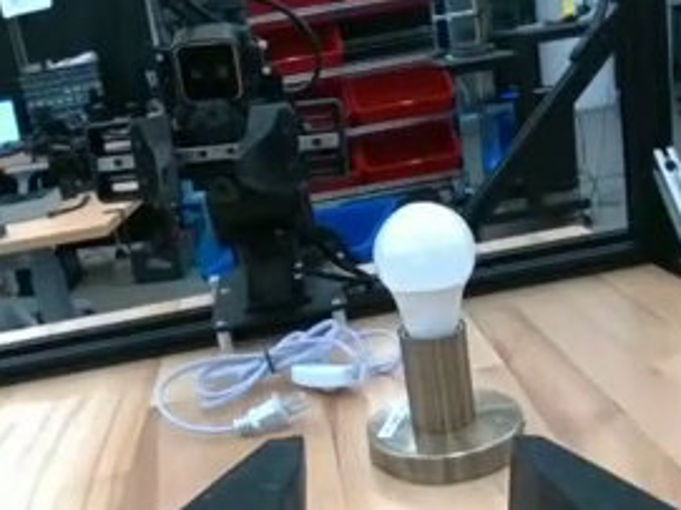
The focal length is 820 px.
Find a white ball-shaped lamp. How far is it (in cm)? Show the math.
Pixel: (423, 237)
Endpoints: (424, 204), (424, 337)
Apparent span = 337 - 204 = 133 px
Real span ≈ 7.6 cm
Distance = focal length × real span / apparent span = 820 × 7.6 / 133 = 46.9 cm
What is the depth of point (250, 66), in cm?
57.8
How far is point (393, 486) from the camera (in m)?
0.481
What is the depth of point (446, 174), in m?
4.623
